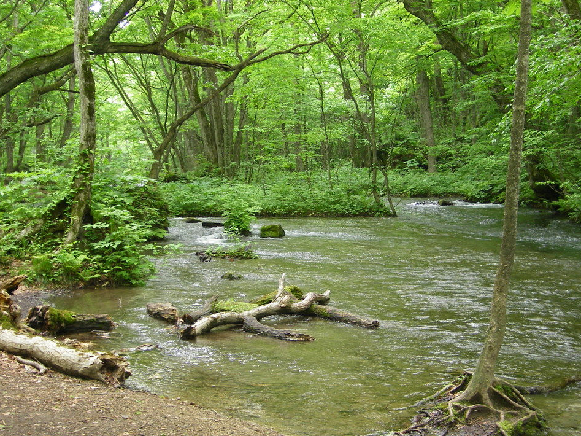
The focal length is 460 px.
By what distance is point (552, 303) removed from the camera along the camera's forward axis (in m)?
7.62

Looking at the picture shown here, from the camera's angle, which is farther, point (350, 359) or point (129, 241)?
point (129, 241)

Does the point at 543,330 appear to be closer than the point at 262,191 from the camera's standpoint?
Yes

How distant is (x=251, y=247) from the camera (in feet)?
41.7

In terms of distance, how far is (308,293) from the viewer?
25.8 feet

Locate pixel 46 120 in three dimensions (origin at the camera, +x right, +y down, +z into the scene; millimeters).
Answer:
(-8950, -3595, 17143)

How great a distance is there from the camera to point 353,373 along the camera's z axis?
5054 millimetres

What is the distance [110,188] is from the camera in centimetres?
1019

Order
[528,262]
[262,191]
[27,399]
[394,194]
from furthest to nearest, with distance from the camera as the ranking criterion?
[394,194]
[262,191]
[528,262]
[27,399]

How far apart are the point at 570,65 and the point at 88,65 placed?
31.5 feet

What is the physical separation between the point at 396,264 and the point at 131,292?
5.81 metres

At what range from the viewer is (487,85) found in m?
17.0

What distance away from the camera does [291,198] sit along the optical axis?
67.1 feet

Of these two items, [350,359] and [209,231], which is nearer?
[350,359]

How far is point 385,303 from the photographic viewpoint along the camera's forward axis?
7.67m

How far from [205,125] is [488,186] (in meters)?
14.9

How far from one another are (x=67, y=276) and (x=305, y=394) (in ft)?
18.2

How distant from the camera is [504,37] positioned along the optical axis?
22.3 m

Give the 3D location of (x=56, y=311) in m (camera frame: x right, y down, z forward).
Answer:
(-2.92, 1.17, 5.81)

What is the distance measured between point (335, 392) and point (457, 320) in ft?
9.89

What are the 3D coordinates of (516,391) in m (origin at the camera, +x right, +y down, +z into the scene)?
(1.95, 1.50, 3.94)

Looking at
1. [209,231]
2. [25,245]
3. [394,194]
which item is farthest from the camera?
[394,194]

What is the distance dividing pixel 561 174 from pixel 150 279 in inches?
610
